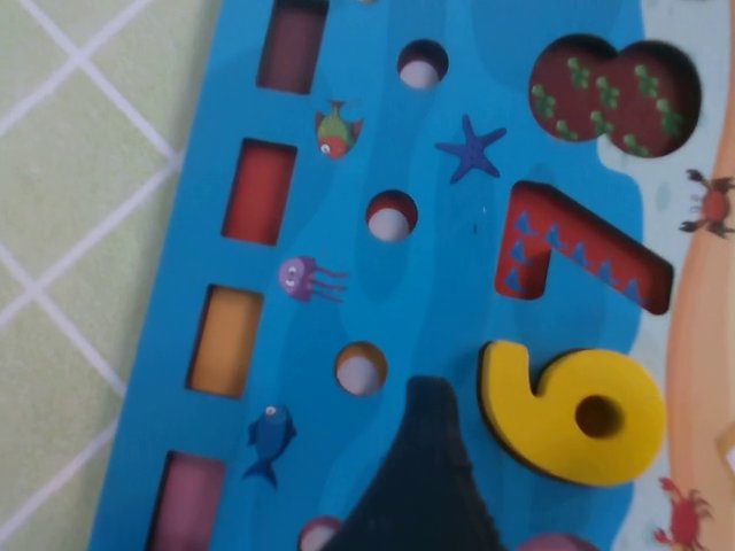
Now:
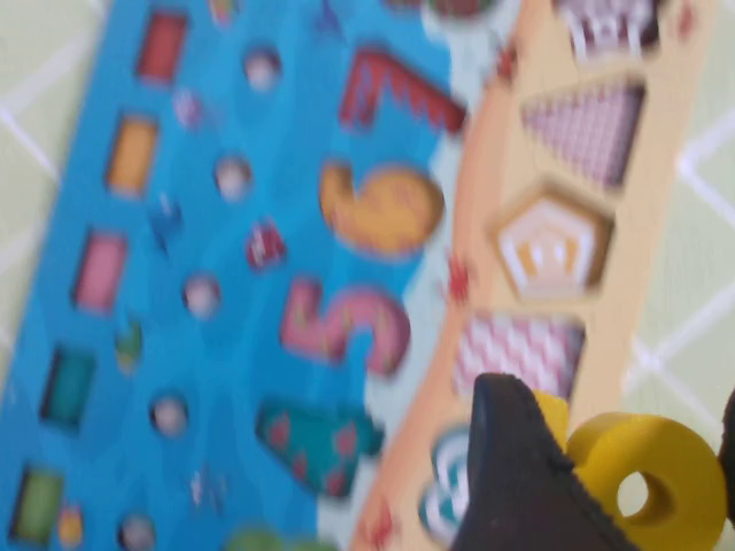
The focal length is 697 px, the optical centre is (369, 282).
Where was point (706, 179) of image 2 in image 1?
out of view
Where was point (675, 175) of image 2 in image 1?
out of view
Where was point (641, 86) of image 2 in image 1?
out of view
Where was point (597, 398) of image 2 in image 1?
out of view
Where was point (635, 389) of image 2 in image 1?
out of view
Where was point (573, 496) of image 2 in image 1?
on the gripper
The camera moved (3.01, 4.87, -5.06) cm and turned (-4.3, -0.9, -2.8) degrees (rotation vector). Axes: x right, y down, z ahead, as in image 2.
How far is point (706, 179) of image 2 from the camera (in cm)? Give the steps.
In image 1: out of view, so can't triangulate
Estimated depth ≈ 21.7 cm
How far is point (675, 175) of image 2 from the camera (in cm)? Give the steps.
In image 1: out of view, so can't triangulate
Estimated depth ≈ 21.7 cm
